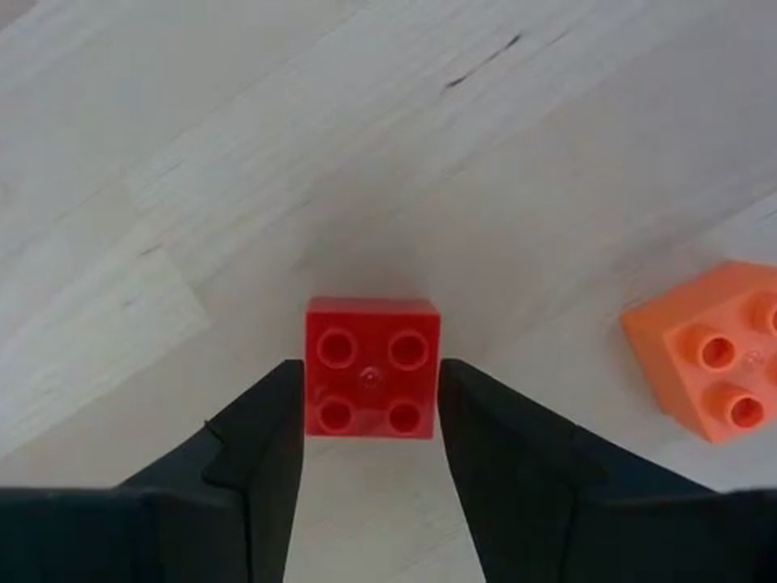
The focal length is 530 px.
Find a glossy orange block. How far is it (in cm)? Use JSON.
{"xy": [727, 371], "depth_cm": 12.4}
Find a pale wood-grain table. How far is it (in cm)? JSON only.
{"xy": [38, 243], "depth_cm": 14.2}
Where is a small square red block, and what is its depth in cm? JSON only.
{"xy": [371, 368], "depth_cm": 12.3}
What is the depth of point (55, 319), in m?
0.146
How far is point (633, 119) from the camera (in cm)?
13.0
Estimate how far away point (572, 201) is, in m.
0.134
